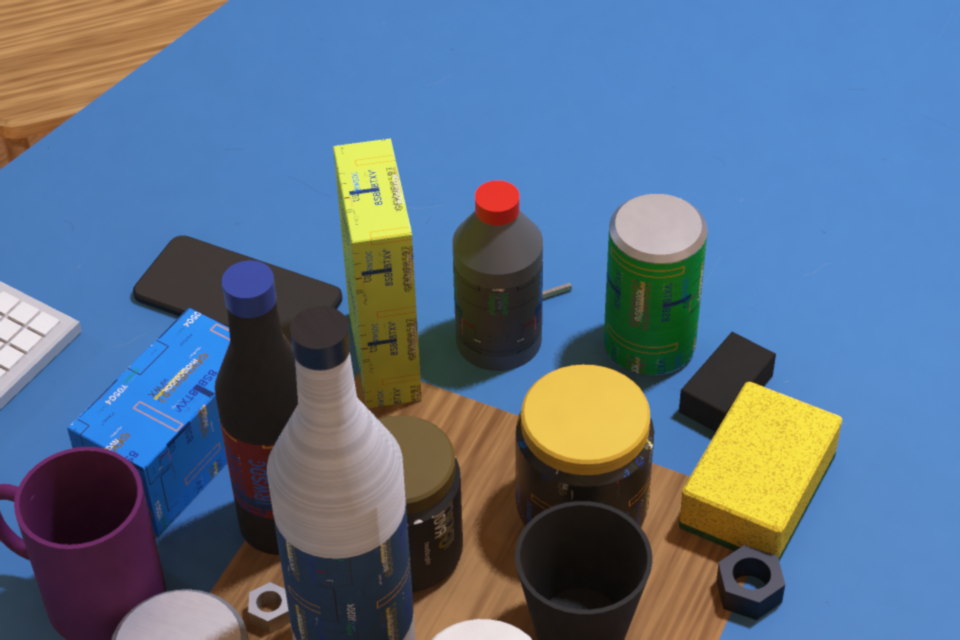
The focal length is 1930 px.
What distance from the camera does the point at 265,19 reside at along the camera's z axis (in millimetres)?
1641

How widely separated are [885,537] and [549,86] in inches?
19.70

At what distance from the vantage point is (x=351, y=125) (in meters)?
1.549

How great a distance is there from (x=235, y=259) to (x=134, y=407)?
21.1cm

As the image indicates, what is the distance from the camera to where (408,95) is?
5.159ft

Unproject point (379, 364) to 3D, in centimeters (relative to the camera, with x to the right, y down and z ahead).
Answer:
(-6.9, 3.0, 131.7)

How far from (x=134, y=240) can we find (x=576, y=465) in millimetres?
446

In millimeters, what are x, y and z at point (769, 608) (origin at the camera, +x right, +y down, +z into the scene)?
(184, 183, 1228)

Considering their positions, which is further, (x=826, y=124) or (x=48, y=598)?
(x=826, y=124)

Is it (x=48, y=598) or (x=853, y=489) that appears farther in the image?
(x=853, y=489)

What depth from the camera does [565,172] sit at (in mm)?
1508

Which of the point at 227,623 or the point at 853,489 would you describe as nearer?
the point at 227,623

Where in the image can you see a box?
[379,272]

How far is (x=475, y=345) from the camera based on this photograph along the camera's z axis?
4.456 feet

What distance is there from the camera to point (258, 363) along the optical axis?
45.11 inches

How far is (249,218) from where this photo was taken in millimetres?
1479

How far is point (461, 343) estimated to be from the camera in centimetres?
137.2

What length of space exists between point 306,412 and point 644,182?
54.3cm

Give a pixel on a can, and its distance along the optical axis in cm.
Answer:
[654, 283], 129.1 cm
